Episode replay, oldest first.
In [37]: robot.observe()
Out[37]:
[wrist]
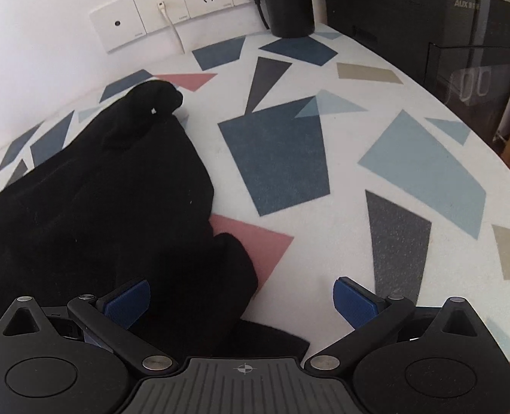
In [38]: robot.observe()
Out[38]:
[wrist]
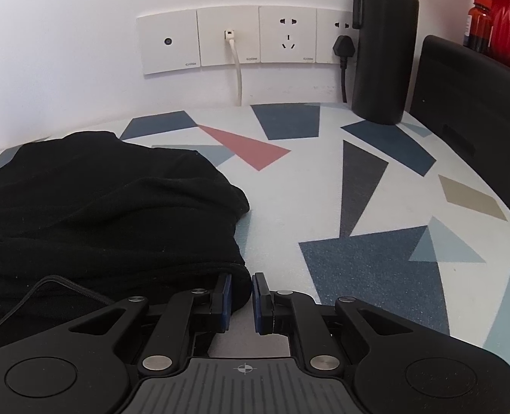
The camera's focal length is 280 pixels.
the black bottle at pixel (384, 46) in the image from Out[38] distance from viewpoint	12.2 inches
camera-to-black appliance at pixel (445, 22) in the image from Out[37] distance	9.2 inches
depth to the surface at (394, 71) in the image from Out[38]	12.9 inches
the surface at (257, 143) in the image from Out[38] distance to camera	12.7 inches
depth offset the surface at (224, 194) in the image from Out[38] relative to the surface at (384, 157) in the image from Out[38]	-4.3 inches
